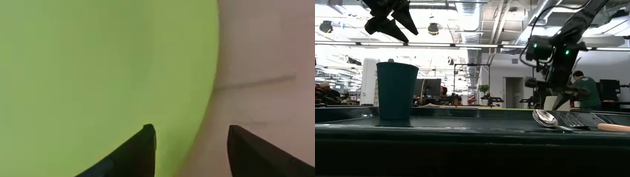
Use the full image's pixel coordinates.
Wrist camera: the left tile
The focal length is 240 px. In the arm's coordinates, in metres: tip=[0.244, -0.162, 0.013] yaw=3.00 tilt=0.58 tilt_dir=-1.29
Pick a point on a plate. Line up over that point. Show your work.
Plate: at (62, 57)
Where the gripper would land: (203, 135)
Offset right in the picture ≈ -0.092 m
Offset up in the picture ≈ 0.052 m
Picture right, in the arm's axes = (cos(yaw), sin(yaw)) = (cos(3.00), sin(3.00)) = (-0.990, 0.141)
Picture up, in the arm's axes = (-sin(yaw), cos(yaw)) = (-0.141, -0.990)
Move = offset right × picture right + offset up × picture up = -0.092 × (-0.990, 0.141) + 0.052 × (-0.141, -0.990) = (0.084, -0.064) m
Target = tip + move = (0.244, -0.162) + (0.084, -0.064) = (0.328, -0.226) m
Length of the move = √(0.084² + (-0.064)²) = 0.106 m
Lined up to begin with (within 0.02 m)? 0.106 ≥ 0.02, so no
